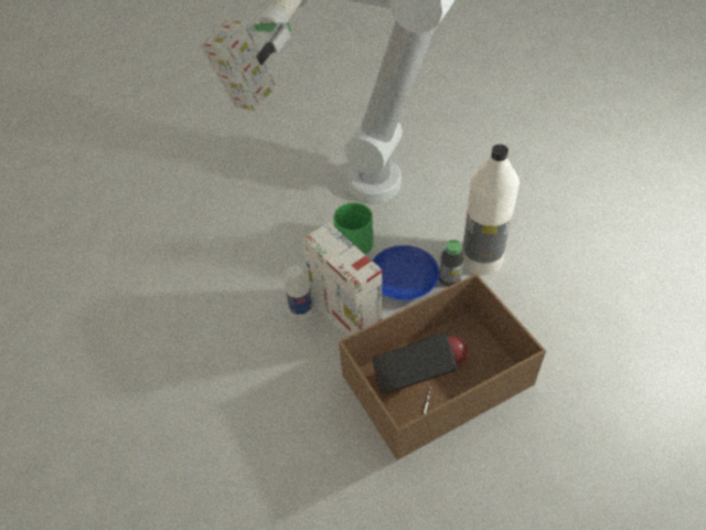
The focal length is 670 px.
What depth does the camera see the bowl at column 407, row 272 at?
approx. 1.44 metres
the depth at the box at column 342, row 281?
approx. 1.21 metres
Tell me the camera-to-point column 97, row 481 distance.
approx. 1.18 metres
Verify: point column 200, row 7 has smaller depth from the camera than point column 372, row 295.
no
